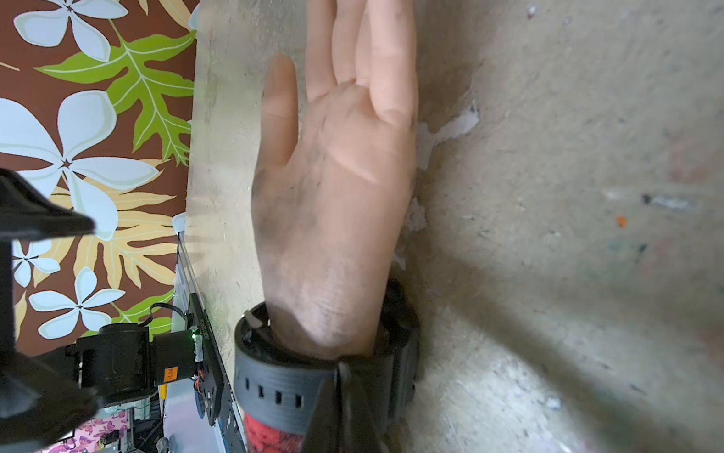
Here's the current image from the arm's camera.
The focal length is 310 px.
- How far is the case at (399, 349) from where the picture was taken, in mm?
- It's about 115 mm away.
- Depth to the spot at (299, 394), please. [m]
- Looks like 0.100 m.
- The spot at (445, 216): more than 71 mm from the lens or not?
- Yes.
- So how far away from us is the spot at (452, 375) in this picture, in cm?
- I'd estimate 12.6 cm.
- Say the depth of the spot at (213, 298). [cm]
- I'd say 43.3 cm.
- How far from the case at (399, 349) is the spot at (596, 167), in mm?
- The distance is about 80 mm.
